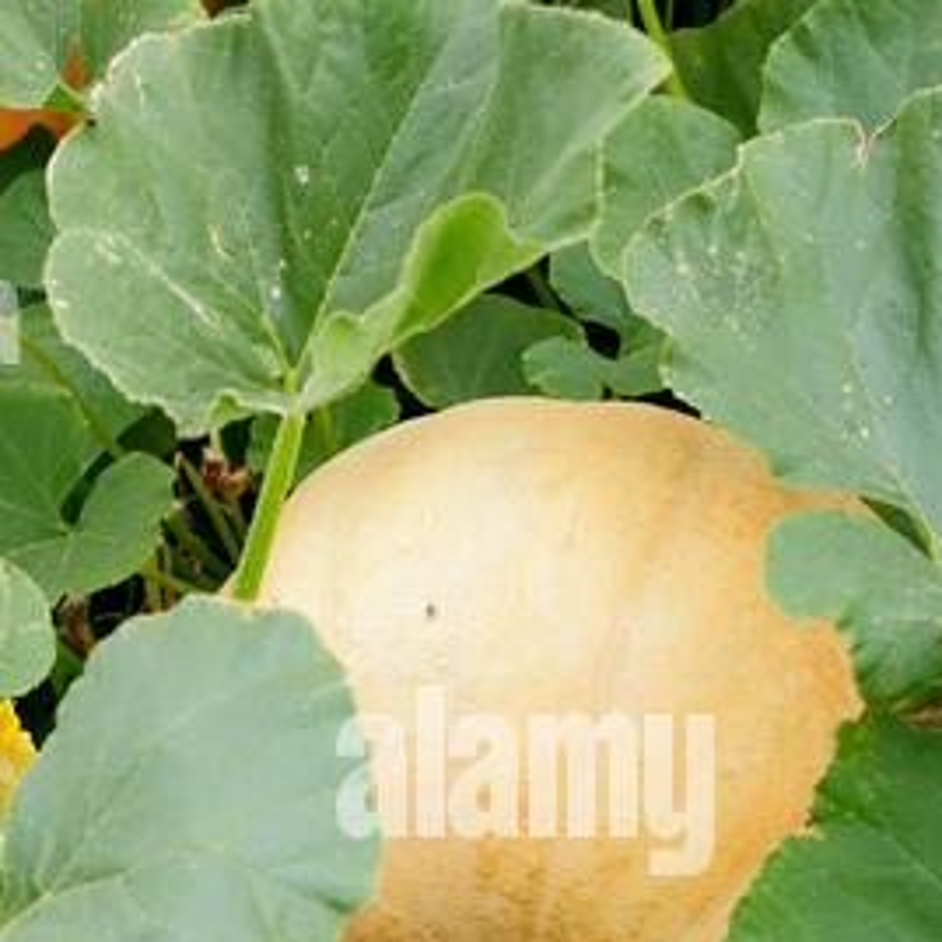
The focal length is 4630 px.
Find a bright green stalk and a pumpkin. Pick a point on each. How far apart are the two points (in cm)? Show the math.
Bright green stalk: at (271, 506), depth ≈ 233.1 cm
Pumpkin: at (562, 632), depth ≈ 240.7 cm
Gap in the image plane ≈ 15.9 cm
Depth gap = 240.7 − 233.1 = 7.6 cm
Total distance = √(gap in the image plane² + depth gap²) = √(15.9² + 7.6²) = 17.6 cm
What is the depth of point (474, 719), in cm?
240.4
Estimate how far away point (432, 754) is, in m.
2.410
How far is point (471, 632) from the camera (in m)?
2.413
